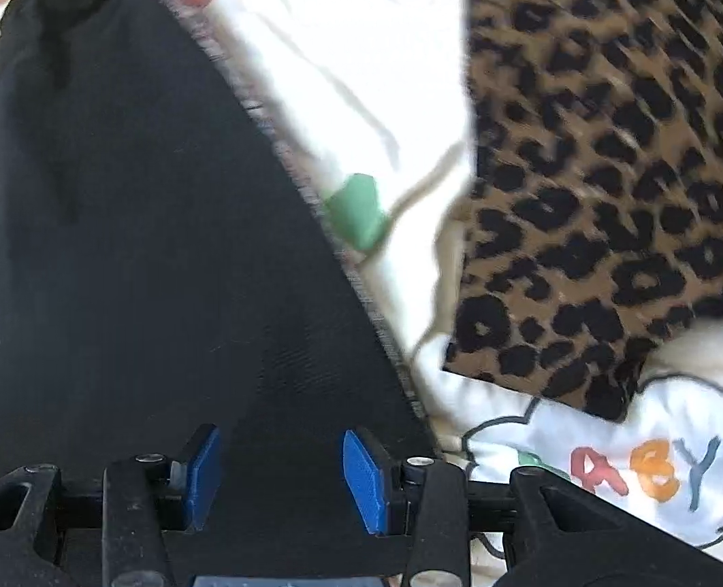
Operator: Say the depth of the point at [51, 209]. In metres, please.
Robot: 0.274
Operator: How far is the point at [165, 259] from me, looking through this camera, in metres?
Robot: 0.254
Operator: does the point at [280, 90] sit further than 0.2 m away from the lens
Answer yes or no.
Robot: Yes
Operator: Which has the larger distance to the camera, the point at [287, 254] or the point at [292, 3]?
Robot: point at [292, 3]
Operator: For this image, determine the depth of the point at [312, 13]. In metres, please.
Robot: 0.281
